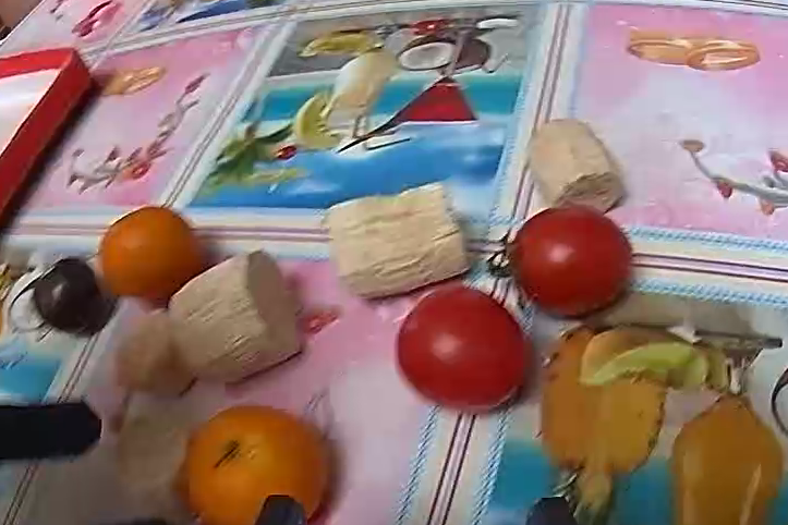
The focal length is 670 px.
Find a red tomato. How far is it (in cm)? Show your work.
Position in the image: (458, 345)
Edges: (416, 304), (510, 398)
Size in the image = √((510 − 416)² + (398 − 304)²) = 133 px
Real size ≈ 3.3 cm
Depth = focal length × real size ÷ size in the image = 670 × 3.3 ÷ 133 = 16.6 cm
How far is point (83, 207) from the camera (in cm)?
27.9
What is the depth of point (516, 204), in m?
0.212
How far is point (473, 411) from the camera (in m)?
0.168
